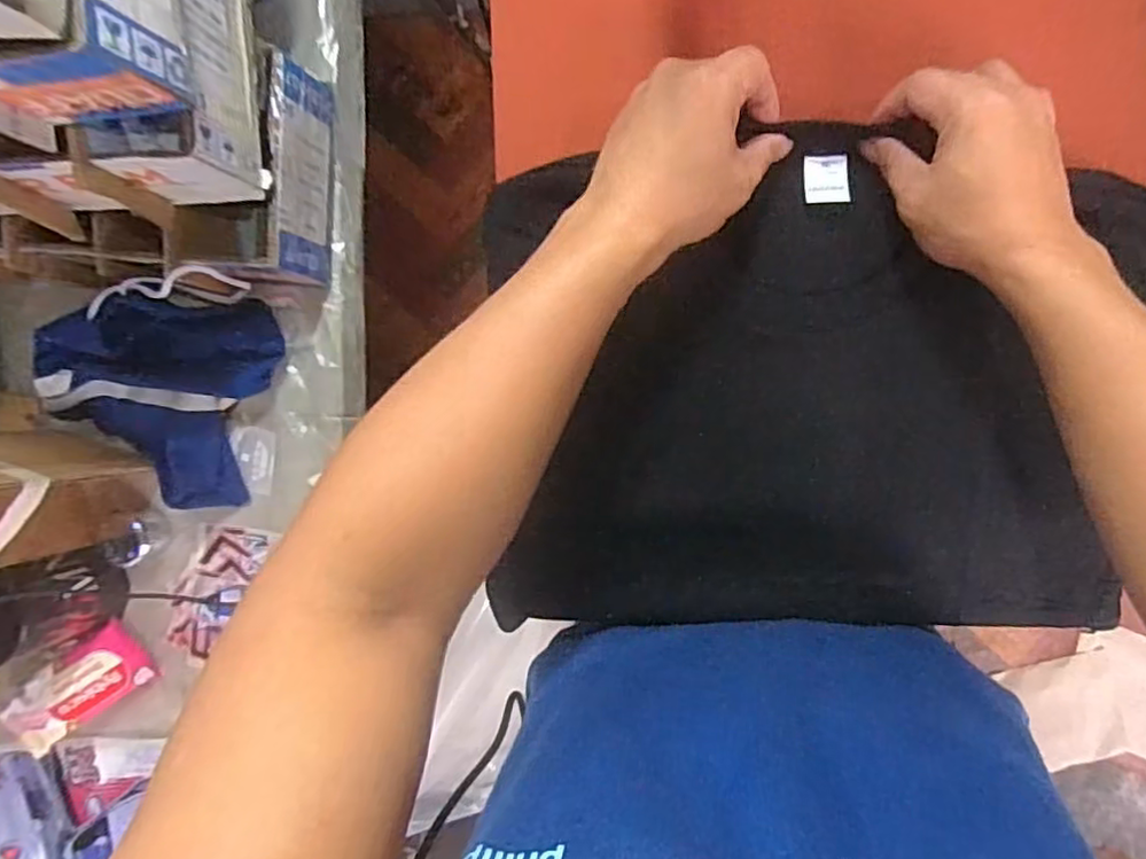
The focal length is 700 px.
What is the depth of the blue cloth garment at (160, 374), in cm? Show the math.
Endpoints: (32, 359), (284, 359)
Real span: about 20.0 cm
Span in the image = 284 - 32 = 252 px
Depth = focal length * real span / span in the image = 700 * 20.0 / 252 = 55.6 cm
